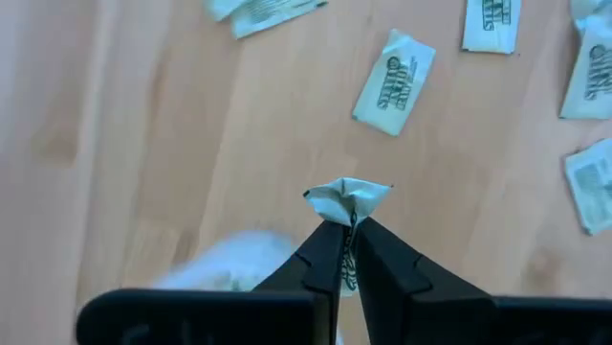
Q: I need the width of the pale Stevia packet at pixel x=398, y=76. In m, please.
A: Close to 0.035 metres.
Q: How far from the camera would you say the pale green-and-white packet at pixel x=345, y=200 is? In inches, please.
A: It's 4.6 inches away.
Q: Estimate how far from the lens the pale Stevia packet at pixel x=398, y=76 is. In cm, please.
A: Looks like 20.3 centimetres.
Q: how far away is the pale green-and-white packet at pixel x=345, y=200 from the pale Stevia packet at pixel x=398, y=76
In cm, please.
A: It's about 12.3 centimetres.
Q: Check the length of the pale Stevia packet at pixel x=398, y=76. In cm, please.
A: Best guess, 6.1 centimetres.
